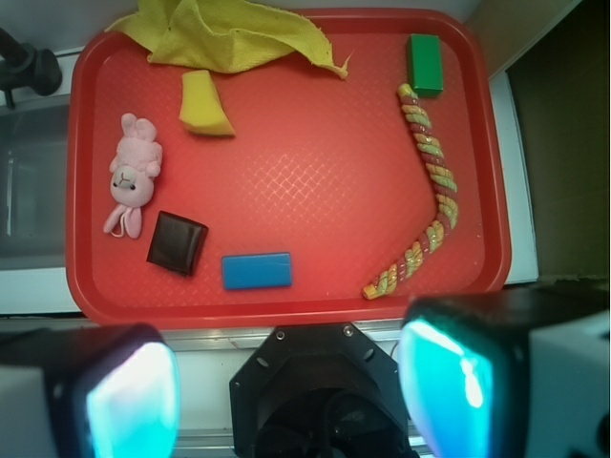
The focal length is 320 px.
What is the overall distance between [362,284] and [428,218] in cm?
9.4

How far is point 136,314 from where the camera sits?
0.949 feet

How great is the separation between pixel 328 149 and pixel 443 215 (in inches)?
5.13

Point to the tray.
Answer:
[86,171]

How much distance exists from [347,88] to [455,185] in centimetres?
14.9

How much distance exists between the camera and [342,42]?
325mm

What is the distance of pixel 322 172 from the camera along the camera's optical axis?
1.030 ft

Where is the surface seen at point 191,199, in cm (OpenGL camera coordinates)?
(-9.7, 3.3, -30.9)

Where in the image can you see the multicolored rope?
(445, 184)

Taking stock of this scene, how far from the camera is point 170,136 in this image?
1.027ft

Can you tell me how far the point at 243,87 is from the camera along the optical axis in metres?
0.319

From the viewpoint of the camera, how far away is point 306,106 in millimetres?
319

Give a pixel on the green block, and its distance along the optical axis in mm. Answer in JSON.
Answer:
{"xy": [425, 64], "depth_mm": 311}

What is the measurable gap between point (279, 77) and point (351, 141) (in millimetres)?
100

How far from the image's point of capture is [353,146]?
317 mm

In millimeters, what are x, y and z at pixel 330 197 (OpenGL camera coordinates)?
(40, 35, -312)

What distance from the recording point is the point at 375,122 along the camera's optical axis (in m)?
0.320
